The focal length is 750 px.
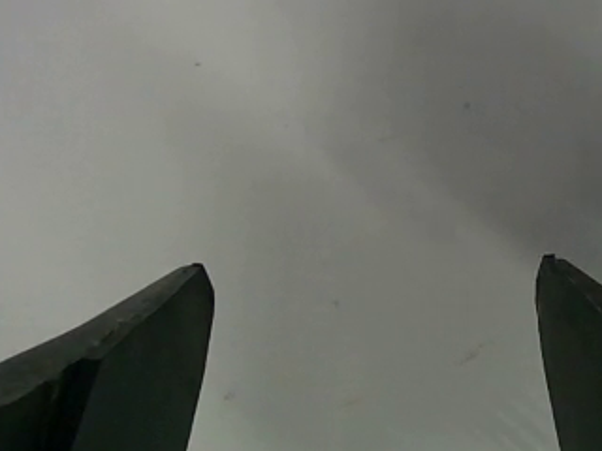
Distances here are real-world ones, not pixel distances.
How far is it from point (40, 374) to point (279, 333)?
12.1 cm

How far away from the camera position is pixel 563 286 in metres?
0.12

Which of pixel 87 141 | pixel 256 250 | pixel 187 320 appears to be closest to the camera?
pixel 187 320

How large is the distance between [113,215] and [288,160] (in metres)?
0.07

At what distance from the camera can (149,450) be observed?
0.12m

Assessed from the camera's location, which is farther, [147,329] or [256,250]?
[256,250]

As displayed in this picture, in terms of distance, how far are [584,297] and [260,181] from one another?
108 mm

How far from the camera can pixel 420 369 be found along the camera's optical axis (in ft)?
0.62

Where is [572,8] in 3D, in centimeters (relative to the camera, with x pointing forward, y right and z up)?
(14.4, 5.5, 4.4)

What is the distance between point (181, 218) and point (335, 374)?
2.52 inches

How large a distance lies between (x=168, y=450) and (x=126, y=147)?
121 mm

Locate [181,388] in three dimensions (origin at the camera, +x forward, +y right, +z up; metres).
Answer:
(0.135, -0.020, -0.028)

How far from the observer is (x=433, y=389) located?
0.19m

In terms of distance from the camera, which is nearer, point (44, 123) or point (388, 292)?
point (388, 292)

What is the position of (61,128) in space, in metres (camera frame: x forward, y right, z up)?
(0.244, -0.075, 0.031)

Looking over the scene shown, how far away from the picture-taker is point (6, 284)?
0.928 feet

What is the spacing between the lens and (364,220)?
7.37 inches

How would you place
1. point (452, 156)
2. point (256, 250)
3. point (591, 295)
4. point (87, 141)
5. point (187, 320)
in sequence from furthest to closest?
point (87, 141), point (256, 250), point (452, 156), point (187, 320), point (591, 295)

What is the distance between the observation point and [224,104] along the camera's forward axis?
0.20 meters

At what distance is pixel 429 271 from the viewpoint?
180 mm

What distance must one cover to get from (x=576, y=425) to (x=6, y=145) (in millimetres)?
213

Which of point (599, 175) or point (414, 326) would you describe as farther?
point (414, 326)

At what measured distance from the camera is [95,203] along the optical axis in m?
0.24
